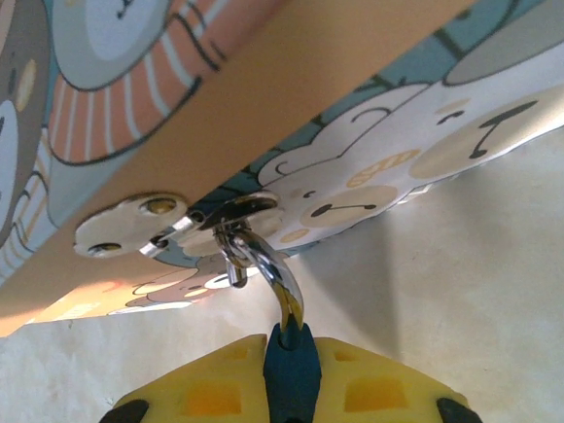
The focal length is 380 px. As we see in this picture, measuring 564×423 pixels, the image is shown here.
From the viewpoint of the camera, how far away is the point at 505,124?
0.07 metres

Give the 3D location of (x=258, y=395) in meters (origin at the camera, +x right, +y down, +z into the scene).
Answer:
(-0.004, 0.032, 0.067)

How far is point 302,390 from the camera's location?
7.2 centimetres

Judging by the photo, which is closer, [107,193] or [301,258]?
[107,193]

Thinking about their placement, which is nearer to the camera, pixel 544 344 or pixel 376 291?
pixel 544 344

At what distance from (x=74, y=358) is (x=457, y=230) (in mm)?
209

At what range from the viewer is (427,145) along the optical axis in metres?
0.07

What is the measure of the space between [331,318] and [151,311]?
91 mm

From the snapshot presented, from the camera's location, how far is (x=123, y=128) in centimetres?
4.3

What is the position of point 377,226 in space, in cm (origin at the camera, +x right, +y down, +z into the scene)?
(2.5, 0.4, 10.0)

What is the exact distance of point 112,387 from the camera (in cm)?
17.7

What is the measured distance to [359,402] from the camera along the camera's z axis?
7.1 cm

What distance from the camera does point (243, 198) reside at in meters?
0.07

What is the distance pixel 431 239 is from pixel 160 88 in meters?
0.07

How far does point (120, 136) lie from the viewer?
43 mm

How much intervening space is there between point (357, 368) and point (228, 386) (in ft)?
0.08

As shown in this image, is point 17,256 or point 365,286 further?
point 365,286

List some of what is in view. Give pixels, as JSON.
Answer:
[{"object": "round silvery hasp plate", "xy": [129, 228]}, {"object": "tiny silvery metal padlock", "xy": [274, 283]}]
